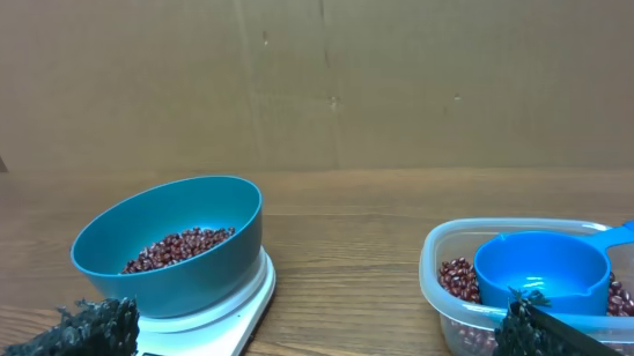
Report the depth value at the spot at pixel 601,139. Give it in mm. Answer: I'd estimate 532mm.
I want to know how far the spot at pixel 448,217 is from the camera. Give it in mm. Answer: Looks like 472mm.
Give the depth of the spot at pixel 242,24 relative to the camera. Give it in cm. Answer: 59.9cm from the camera.
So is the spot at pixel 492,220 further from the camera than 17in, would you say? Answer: no
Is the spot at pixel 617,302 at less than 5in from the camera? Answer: no
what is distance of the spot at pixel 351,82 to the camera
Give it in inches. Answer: The spot at pixel 351,82 sits about 23.4in away.
